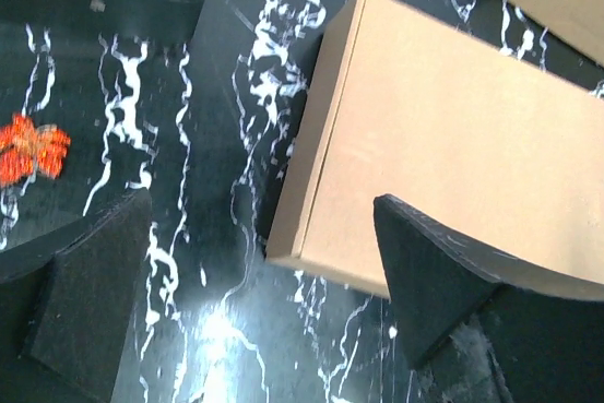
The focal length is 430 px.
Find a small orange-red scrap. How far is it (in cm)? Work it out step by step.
Location: (26, 149)
Opposite edges: (21, 115), (32, 174)
Size in pixels = sqrt((32 - 21)^2 + (174 - 115)^2) = 60 px
True size ≈ 3.9 cm
Depth = focal length * true size / size in pixels = 430 * 3.9 / 60 = 27.9 cm
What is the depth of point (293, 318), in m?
0.288
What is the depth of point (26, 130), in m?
0.263
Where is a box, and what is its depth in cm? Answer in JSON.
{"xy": [419, 114], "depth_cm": 27.4}
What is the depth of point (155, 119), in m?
0.291
